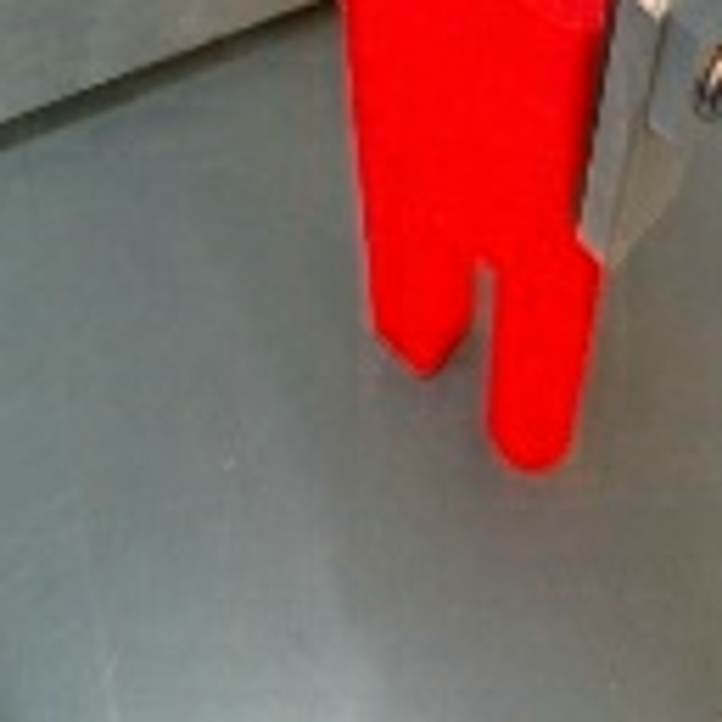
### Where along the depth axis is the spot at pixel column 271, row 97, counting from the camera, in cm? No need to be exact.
25

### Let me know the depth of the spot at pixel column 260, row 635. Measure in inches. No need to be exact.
7

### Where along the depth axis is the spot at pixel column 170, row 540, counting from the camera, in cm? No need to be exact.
20

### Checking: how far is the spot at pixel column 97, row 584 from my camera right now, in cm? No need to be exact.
20

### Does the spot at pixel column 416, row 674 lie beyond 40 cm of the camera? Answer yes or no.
no

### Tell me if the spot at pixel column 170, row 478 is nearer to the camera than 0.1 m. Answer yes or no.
no

